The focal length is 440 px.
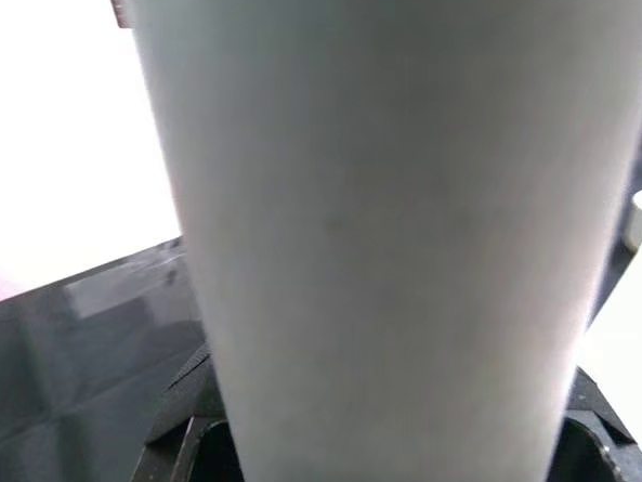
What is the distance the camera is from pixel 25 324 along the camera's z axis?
0.905 ft

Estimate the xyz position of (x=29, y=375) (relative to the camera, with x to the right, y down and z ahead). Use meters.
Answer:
(-0.160, 0.074, 0.239)

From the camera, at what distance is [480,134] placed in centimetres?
3.6

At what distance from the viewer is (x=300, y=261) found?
0.139 ft

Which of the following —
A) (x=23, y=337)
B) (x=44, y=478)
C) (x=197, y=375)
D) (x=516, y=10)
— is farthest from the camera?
(x=23, y=337)

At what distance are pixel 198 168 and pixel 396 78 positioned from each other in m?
0.021

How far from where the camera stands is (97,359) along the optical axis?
24.7 centimetres

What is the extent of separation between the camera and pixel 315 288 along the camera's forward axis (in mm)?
43

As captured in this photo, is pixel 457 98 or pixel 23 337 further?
pixel 23 337

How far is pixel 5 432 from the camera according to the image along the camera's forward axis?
0.209 m

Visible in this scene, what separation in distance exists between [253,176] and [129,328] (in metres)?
0.260

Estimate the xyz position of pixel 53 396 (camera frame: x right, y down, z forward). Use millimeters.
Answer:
(-138, 81, 225)

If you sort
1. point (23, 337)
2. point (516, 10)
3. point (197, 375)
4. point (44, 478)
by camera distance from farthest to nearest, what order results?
point (23, 337)
point (44, 478)
point (197, 375)
point (516, 10)

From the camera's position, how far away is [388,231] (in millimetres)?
39

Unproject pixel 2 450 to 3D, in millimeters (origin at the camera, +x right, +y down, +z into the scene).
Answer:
(-147, 96, 202)

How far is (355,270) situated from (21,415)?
248mm

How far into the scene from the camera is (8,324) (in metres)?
0.277

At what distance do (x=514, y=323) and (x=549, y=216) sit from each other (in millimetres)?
12

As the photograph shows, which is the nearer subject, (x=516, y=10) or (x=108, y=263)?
(x=516, y=10)

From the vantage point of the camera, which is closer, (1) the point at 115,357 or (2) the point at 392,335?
(2) the point at 392,335

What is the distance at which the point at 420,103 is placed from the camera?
36 mm

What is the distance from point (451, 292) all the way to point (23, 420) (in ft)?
0.816

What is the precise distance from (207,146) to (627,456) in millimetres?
66
